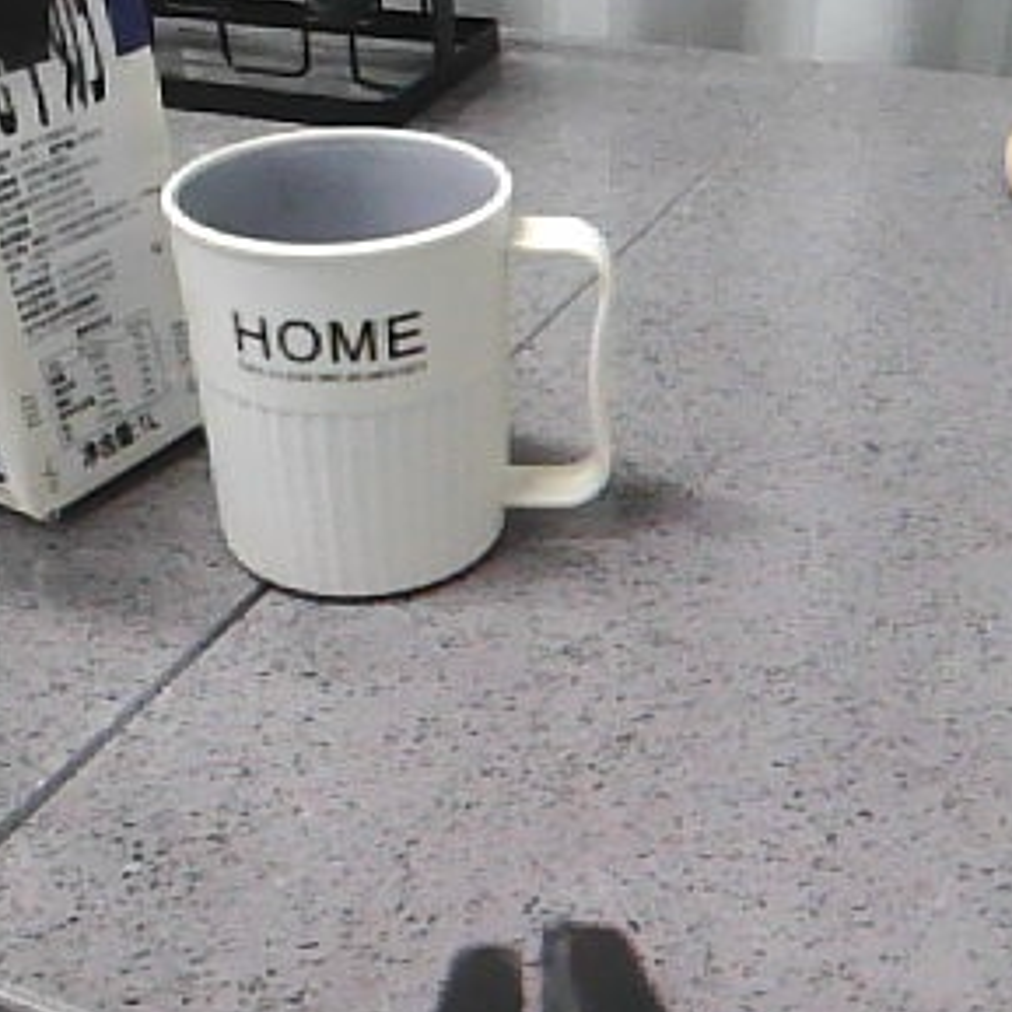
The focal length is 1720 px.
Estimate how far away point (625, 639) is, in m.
0.423
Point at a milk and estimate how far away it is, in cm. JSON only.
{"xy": [1, 260], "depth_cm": 42.7}
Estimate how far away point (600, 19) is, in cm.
84.4
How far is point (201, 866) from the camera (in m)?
0.359
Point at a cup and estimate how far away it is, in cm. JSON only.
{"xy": [351, 365], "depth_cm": 39.8}
